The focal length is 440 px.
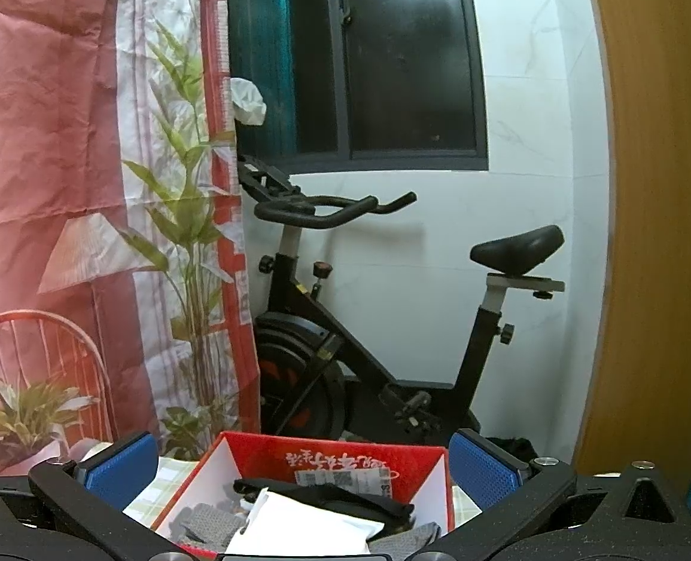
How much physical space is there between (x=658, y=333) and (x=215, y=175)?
1019 millimetres

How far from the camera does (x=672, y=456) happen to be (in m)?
0.663

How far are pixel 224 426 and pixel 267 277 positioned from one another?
1.551 feet

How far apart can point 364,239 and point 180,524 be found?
1181 millimetres

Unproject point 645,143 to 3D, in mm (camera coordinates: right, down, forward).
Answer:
(508, -243, 604)

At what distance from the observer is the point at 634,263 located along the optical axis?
65.4cm

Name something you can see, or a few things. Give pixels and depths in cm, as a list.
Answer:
- red box (324,456): 55.4 cm
- white pouch (307,525): 42.4 cm
- wooden panel (672,208): 60.5 cm
- black strap (324,499): 47.6 cm

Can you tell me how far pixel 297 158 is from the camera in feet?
5.373

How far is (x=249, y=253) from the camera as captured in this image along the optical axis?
53.47 inches

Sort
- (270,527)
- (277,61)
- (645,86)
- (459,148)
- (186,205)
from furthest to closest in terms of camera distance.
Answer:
(277,61) > (459,148) > (186,205) > (645,86) > (270,527)

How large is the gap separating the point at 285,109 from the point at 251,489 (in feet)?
4.937

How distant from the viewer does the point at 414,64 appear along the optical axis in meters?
1.435

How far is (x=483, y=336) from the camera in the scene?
1101mm

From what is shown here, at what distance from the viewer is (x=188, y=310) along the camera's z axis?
98.7 cm

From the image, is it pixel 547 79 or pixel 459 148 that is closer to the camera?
pixel 547 79

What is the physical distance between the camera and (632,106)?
1.970 ft

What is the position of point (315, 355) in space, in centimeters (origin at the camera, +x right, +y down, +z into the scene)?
(-8.5, 21.4, 126.1)

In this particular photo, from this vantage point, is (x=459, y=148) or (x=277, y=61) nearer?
(x=459, y=148)
